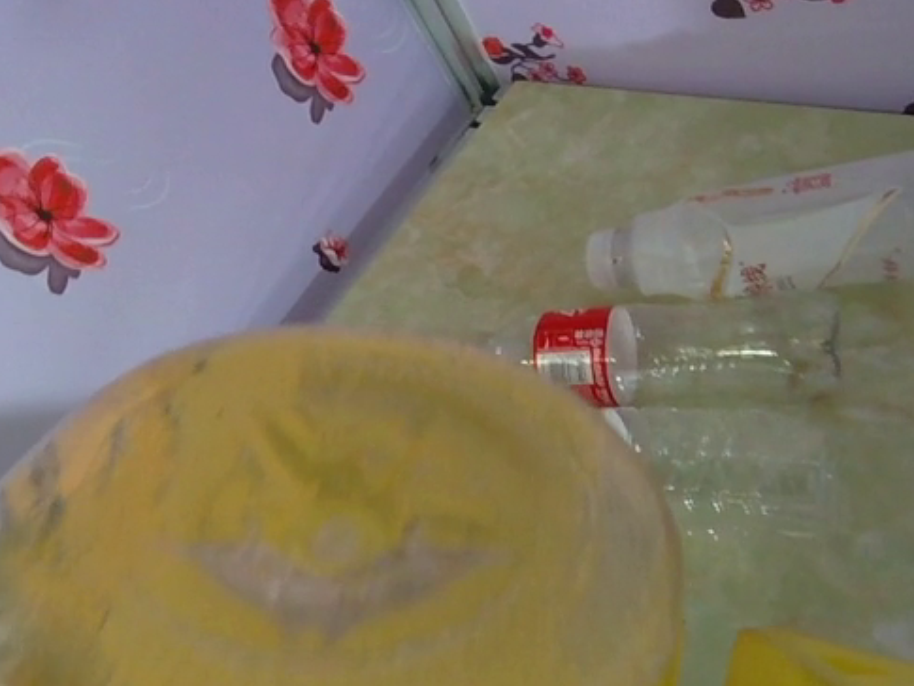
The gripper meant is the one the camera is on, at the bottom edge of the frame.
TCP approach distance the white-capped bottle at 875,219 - 31.1 centimeters.
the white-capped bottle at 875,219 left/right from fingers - 25.6 centimeters right.
